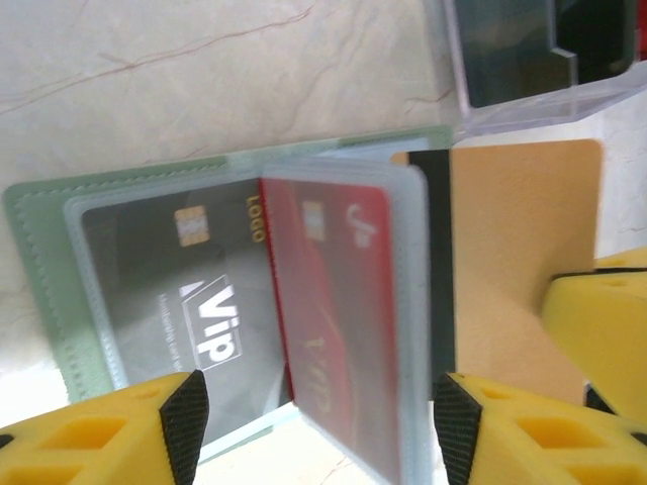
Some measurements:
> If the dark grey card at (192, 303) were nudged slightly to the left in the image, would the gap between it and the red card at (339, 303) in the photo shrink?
no
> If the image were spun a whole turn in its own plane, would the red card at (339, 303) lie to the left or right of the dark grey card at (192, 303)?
right
